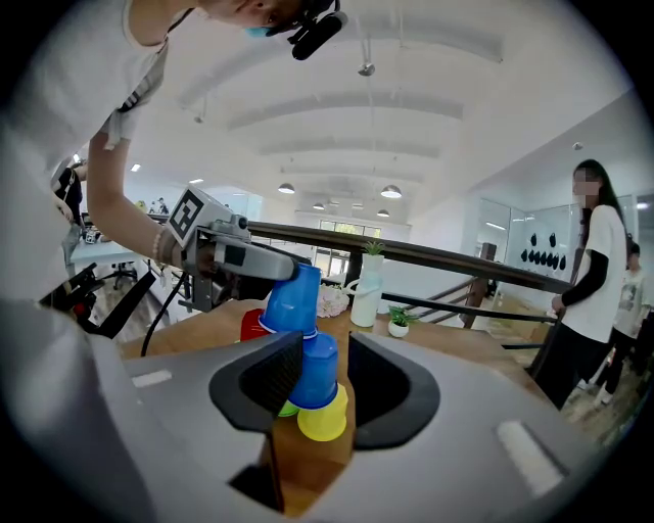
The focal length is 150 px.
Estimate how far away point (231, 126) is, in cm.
302.4
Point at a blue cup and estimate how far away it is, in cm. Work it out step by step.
Location: (291, 311)
Opposite edges: (271, 295), (316, 303)
Apparent span = √((316 − 271)² + (303 − 295)²) = 46 px
Actual span ≈ 4.9 cm
Depth = focal length × actual span ÷ apparent span = 150 × 4.9 ÷ 46 = 16.0 cm
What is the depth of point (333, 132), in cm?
316.0
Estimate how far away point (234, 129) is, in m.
3.154
